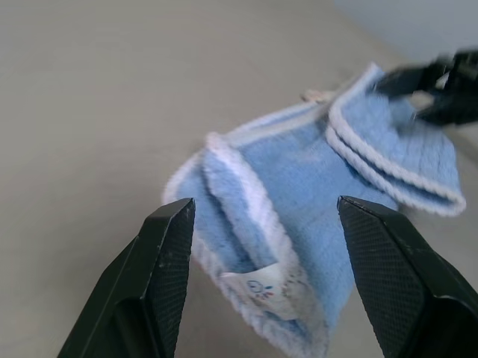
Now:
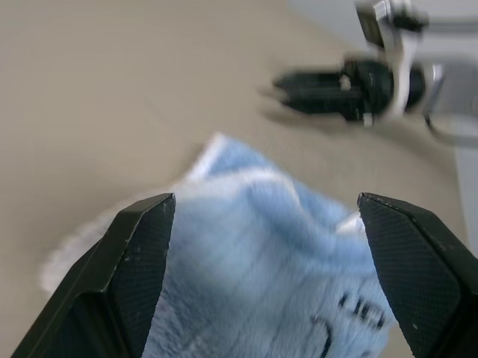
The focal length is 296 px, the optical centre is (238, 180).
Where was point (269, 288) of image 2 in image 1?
hidden
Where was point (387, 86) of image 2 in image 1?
out of view
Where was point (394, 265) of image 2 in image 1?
on the gripper
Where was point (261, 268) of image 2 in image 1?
hidden
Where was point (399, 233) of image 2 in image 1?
on the gripper
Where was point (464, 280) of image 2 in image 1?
on the gripper
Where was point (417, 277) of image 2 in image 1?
on the gripper
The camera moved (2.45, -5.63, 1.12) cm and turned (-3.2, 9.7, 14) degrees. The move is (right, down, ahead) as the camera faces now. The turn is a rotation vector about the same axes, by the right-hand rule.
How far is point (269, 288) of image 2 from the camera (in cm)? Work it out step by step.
Same point in image 1: hidden, so can't triangulate
Depth ~ 15.2 cm
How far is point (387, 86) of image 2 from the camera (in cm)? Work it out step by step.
Same point in image 1: out of view, so can't triangulate
Depth ~ 26.9 cm
